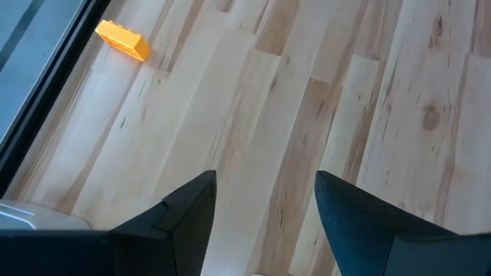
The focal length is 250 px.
Aiming the tool tip at the yellow-orange block without moving forward requires 16.4cm left and 6.6cm up.
The fingertips would draw level with the yellow-orange block after a forward move of 24.6cm.
